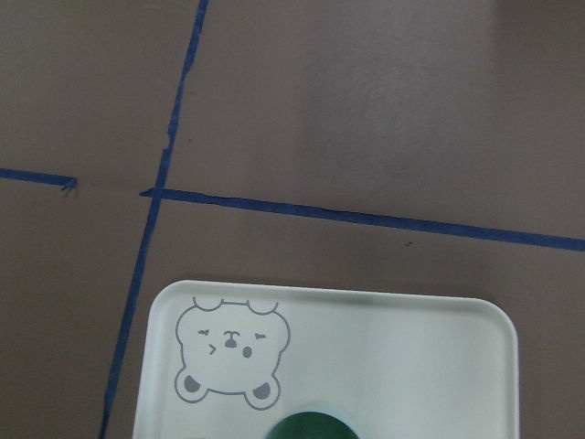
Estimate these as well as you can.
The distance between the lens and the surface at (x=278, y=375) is 36 centimeters.
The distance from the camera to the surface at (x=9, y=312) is 41 centimeters.
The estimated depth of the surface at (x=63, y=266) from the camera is 41 centimeters.
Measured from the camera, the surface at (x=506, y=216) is 37 centimeters away.
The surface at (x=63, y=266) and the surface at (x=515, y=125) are 45 centimeters apart.
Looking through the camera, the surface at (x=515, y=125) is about 39 centimeters away.
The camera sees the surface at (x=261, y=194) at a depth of 40 centimeters.
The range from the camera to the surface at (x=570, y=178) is 37 centimeters.
